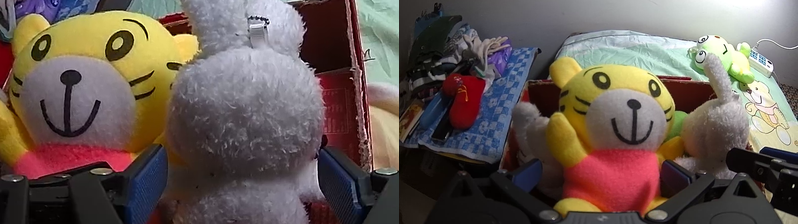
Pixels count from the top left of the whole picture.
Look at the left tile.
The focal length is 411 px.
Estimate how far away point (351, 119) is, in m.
0.25
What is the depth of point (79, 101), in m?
0.21
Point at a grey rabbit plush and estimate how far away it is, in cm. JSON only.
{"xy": [241, 124], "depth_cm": 17.2}
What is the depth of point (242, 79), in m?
0.17
